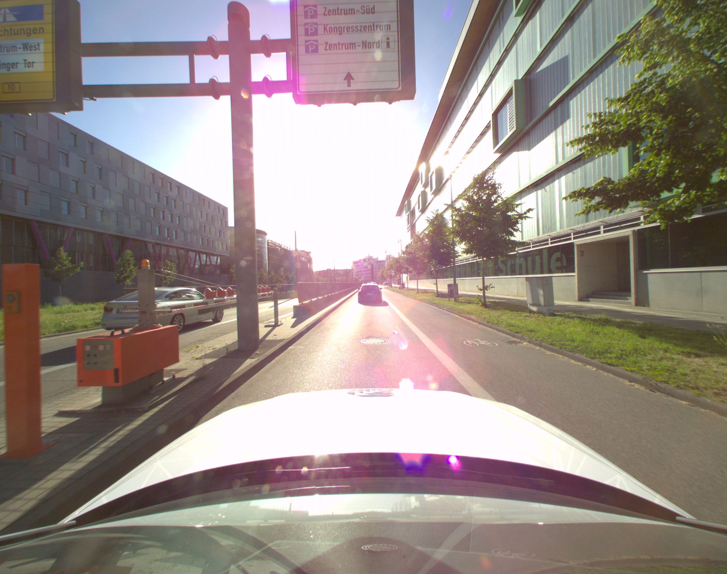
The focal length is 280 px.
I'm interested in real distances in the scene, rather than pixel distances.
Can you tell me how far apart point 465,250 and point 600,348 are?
9871 mm

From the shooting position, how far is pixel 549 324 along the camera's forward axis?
8.13 meters

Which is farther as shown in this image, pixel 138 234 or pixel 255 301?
pixel 138 234

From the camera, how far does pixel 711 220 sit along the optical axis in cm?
1246

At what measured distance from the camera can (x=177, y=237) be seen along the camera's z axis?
69577 millimetres

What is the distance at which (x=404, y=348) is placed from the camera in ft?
21.3

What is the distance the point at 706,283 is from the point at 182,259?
286 ft

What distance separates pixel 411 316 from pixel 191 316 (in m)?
8.42

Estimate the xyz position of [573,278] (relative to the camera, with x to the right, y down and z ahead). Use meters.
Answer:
(11.07, -0.43, 14.73)

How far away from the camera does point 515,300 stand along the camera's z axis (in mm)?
15868

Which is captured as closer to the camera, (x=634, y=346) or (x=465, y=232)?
(x=634, y=346)

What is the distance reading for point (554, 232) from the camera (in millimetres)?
16097

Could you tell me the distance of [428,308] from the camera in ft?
50.9

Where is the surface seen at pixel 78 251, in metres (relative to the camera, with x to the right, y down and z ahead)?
(-46.79, -5.73, 46.93)

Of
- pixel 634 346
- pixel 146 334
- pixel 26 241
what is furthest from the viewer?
pixel 26 241

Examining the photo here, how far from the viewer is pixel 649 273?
10.7m

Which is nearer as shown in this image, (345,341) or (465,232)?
(345,341)

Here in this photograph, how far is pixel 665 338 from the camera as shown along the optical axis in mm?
5838

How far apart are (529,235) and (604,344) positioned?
15.1m

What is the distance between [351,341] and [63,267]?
150ft

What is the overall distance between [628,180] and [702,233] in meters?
13.4

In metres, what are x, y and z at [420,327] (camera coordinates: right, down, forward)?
(1.89, 1.32, 9.39)

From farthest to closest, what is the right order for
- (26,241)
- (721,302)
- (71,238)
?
(71,238) > (26,241) > (721,302)
